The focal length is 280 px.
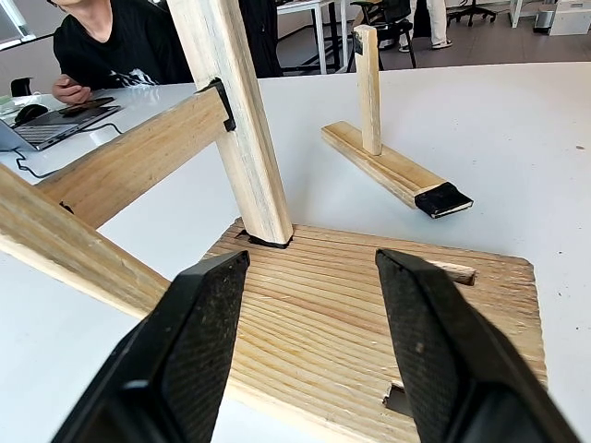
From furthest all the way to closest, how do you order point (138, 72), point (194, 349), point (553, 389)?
point (138, 72)
point (553, 389)
point (194, 349)

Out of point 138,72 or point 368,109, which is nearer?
point 368,109

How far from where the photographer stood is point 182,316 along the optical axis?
0.06 meters

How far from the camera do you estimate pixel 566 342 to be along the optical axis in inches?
6.51

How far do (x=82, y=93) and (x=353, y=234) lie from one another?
986 millimetres

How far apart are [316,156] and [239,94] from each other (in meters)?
0.21

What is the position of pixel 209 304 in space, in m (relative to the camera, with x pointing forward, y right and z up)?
(0.070, -0.023, -0.016)

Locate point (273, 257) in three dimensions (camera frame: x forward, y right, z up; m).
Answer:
(0.237, -0.025, -0.015)

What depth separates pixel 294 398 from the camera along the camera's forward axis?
15.2 cm

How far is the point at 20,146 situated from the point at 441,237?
2.763 feet

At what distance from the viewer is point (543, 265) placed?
7.93 inches

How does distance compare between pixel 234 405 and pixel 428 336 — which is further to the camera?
pixel 234 405

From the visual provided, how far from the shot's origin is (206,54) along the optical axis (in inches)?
6.28

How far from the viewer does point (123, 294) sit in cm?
12.6

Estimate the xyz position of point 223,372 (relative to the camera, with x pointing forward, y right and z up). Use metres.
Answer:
(0.077, -0.022, -0.037)

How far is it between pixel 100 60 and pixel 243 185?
3.220ft

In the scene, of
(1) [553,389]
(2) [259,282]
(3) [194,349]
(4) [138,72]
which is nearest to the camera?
(3) [194,349]

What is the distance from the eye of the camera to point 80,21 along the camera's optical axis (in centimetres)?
75.4

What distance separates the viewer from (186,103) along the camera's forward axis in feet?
0.48

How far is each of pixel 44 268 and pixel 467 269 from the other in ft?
0.75

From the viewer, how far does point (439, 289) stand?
6.7cm

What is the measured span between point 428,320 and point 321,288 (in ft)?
0.47

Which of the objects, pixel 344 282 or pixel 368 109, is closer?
pixel 344 282
